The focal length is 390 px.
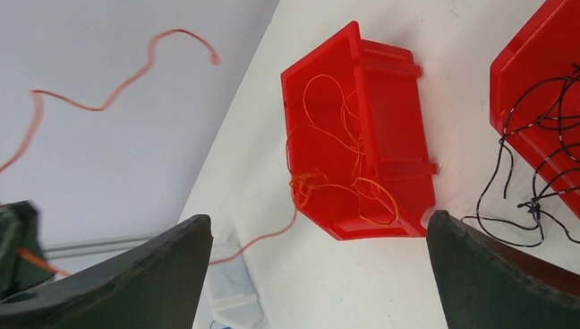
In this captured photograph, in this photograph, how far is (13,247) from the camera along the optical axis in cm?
25.8

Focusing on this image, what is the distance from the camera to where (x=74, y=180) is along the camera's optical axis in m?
0.790

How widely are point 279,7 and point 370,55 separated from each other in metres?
0.300

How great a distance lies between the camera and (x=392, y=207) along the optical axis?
296mm

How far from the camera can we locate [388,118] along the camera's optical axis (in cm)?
31.1

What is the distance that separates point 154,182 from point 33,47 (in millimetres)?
385

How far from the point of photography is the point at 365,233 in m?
0.362

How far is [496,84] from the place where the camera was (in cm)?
21.2

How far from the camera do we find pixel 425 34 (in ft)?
1.118

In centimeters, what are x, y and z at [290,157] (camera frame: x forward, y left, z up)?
(38.8, -0.2, 0.7)

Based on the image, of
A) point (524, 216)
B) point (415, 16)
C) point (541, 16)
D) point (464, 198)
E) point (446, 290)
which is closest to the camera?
point (446, 290)

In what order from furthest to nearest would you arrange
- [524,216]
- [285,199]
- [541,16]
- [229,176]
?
[229,176], [285,199], [524,216], [541,16]

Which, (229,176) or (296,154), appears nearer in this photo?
(296,154)

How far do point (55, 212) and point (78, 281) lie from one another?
899mm

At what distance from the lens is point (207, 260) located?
147 millimetres

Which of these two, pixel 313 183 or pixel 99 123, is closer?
pixel 313 183

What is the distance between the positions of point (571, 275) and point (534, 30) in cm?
15.5

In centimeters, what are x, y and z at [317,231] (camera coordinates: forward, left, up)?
(49.1, -3.6, -8.6)

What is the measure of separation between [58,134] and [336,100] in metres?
0.512

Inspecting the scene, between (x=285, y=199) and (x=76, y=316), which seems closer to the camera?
(x=76, y=316)

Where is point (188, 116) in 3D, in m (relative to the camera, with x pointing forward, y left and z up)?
(0.736, 0.186, 0.088)

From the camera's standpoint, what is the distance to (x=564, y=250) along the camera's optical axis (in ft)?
0.793

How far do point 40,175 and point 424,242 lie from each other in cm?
71.1
